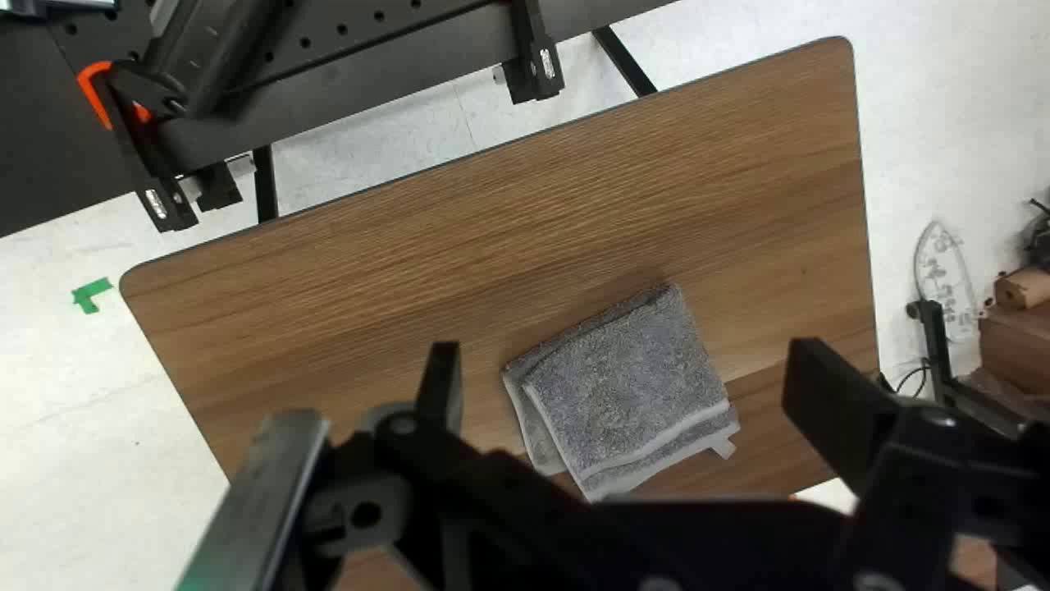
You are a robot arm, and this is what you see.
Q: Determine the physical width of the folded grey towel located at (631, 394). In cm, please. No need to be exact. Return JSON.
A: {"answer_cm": 20}
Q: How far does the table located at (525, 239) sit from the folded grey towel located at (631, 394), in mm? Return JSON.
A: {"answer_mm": 182}
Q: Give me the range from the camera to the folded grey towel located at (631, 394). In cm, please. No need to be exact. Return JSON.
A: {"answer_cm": 57}
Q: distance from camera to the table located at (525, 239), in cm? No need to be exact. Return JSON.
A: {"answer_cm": 52}
